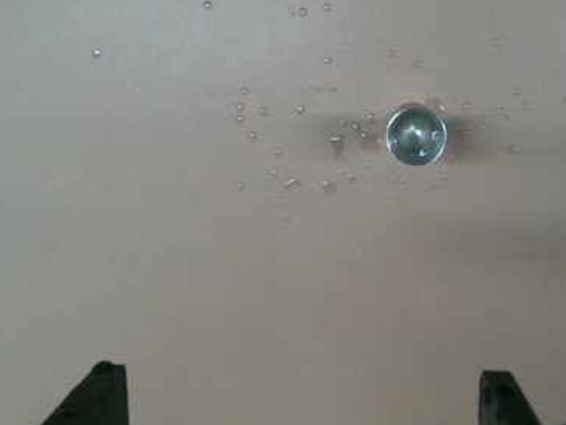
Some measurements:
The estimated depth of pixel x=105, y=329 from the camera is 69 cm.
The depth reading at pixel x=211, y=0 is 58 cm.
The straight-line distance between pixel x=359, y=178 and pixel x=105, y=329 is 33 cm.
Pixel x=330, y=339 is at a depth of 65 cm.
